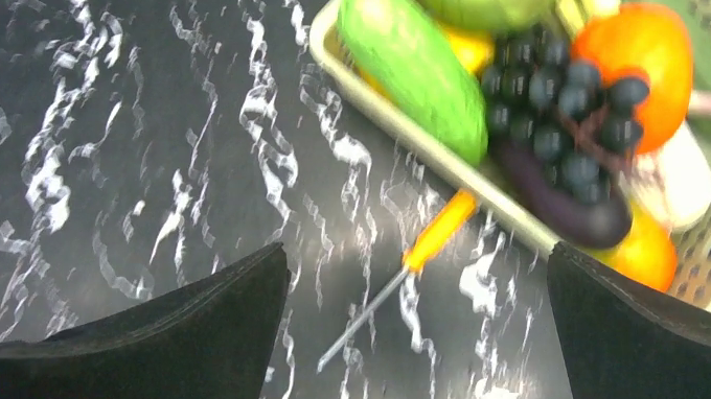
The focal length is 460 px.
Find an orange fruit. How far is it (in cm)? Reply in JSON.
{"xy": [635, 42], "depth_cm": 22.4}
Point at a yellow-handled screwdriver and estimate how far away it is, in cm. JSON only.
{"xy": [459, 208], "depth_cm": 32.7}
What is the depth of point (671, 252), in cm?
29.6
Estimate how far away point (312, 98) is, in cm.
34.5
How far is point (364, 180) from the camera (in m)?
0.341
